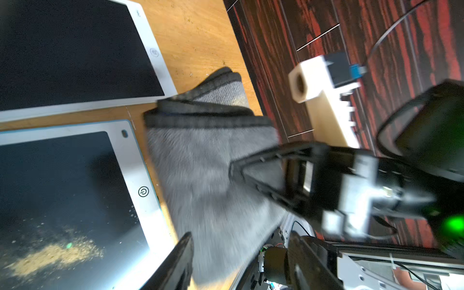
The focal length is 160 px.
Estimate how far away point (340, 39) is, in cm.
42.0
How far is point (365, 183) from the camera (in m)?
0.120
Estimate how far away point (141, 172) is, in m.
0.219
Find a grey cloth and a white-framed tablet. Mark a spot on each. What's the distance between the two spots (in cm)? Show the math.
Grey cloth: at (203, 131), depth ≈ 13.8 cm
White-framed tablet: at (83, 59), depth ≈ 19.4 cm
Gap in the image plane ≈ 17.8 cm
Depth gap = 19.4 - 13.8 = 5.6 cm
Straight-line distance = √(gap in the image plane² + depth gap²) = √(17.8² + 5.6²) = 18.7 cm
